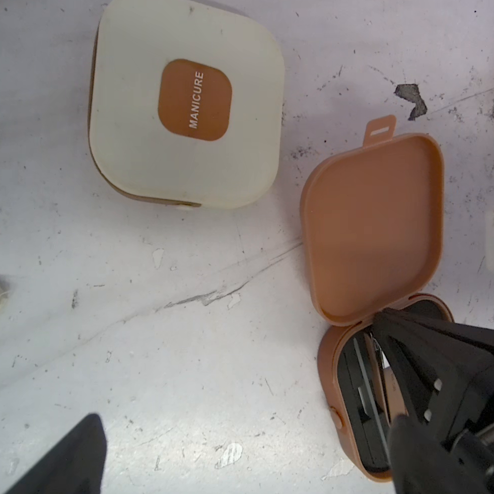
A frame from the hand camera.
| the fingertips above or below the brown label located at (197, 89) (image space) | below |
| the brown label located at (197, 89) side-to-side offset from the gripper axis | left: 3.1 centimetres |
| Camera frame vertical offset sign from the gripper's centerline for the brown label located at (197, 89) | up |
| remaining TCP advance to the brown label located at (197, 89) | 14.6 centimetres |
